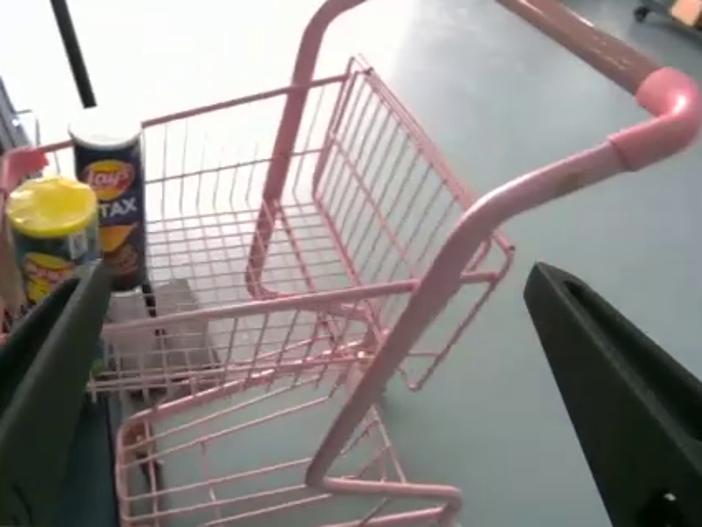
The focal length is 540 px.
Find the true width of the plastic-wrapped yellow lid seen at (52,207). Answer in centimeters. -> 6.5 cm
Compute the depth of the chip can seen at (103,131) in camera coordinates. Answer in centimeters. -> The camera is 52.2 cm from the chip can seen at (103,131).
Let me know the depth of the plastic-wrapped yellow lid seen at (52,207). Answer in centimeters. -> Maybe 42.0 cm.
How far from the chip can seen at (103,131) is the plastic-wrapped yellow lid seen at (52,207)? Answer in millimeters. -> It's about 137 mm.
